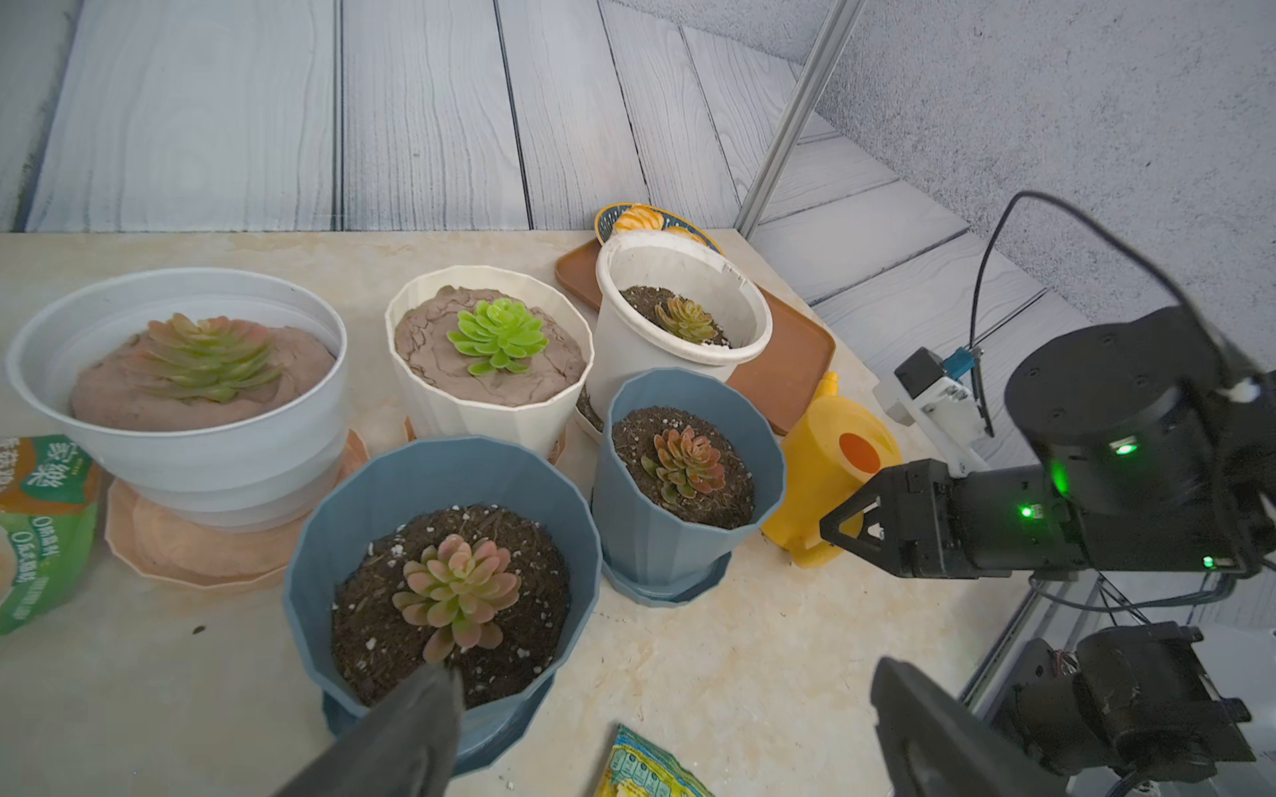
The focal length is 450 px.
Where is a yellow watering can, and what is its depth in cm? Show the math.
Location: (829, 455)
Edge pixels: (777, 544), (869, 411)
Apparent span = √((869 − 777)² + (544 − 411)²) = 162 px
True span ≈ 14.4 cm
Depth = focal length × true span / apparent span = 450 × 14.4 / 162 = 40.0 cm
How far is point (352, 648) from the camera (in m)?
0.224
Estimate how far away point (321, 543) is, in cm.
21.3
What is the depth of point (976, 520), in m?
0.262
